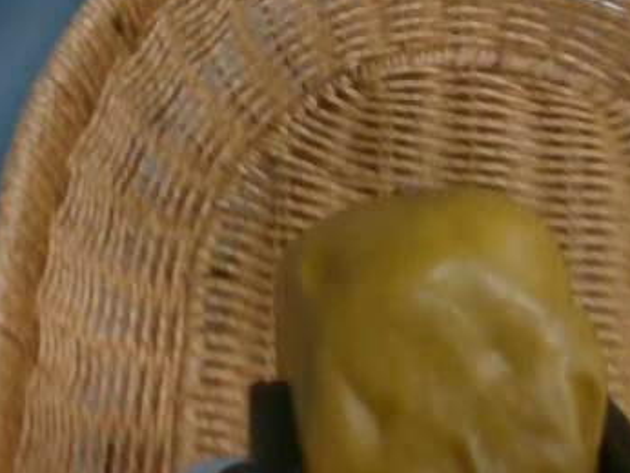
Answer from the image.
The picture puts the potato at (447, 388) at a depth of 14.7 cm.
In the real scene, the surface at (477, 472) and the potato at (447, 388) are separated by 1.1 cm, point to point.
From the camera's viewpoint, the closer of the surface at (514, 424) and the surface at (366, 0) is the surface at (514, 424).
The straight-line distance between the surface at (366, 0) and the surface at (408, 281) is 20.9 cm.
